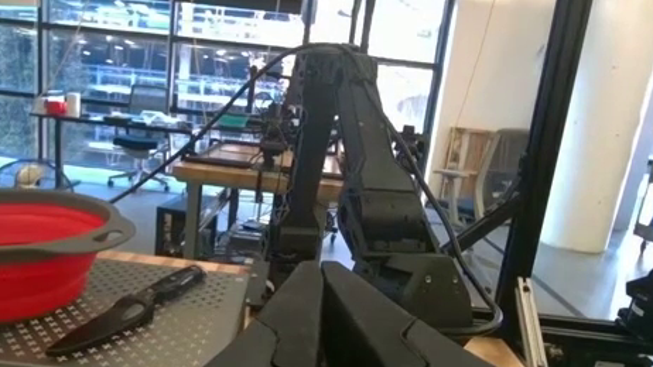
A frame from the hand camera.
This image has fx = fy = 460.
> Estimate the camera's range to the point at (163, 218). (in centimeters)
Estimated at 240.6 centimeters.
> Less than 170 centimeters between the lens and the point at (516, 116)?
Nope
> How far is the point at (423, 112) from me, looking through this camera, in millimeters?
Depth: 4049 millimeters.
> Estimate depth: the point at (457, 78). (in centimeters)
Its depth is about 390.9 centimeters.
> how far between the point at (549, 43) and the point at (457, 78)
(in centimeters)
336.7 centimeters
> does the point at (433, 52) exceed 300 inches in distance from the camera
Nope
